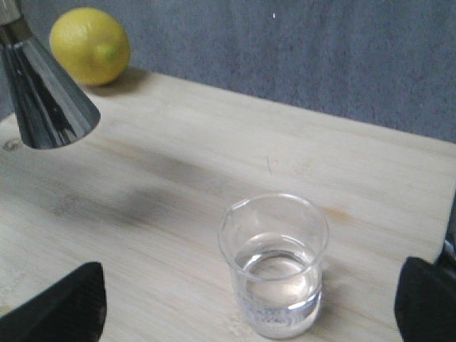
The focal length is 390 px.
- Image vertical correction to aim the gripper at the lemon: Up
